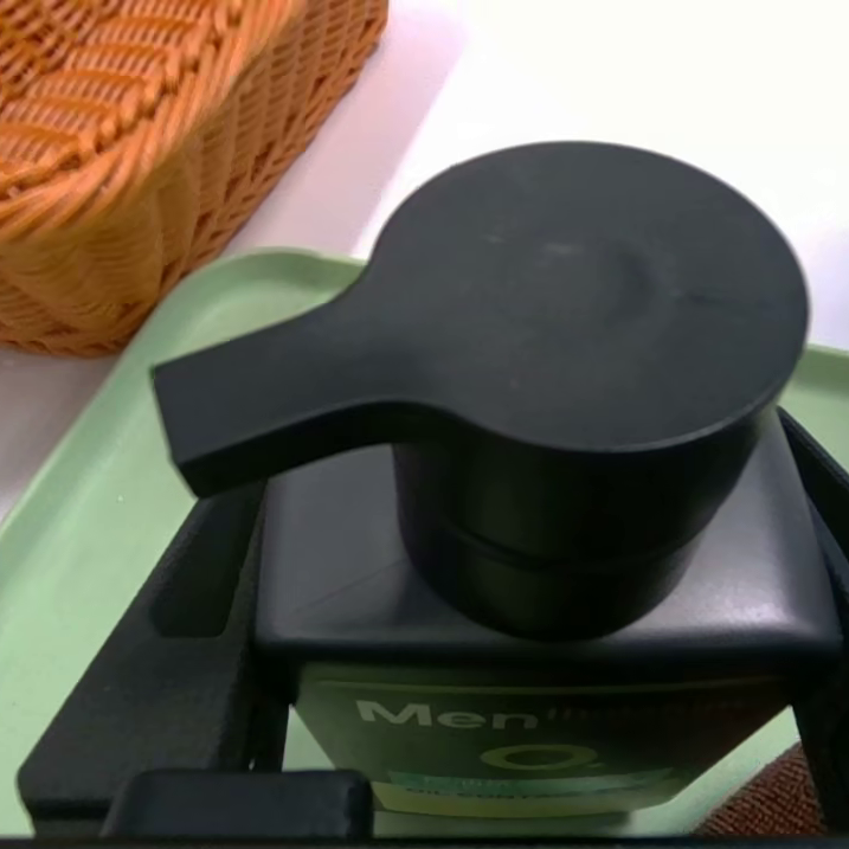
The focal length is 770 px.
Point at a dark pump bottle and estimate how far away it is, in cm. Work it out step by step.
Position in the image: (548, 613)
Opposite edges: (273, 678), (807, 313)
Span in pixels = sqrt((807 - 273)**2 + (678 - 313)**2) = 647 px
True span ~ 6.5 cm
Depth = focal length * true span / span in pixels = 770 * 6.5 / 647 = 7.7 cm
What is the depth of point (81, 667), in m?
0.187
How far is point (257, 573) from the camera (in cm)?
8.8
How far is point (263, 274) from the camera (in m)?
0.257
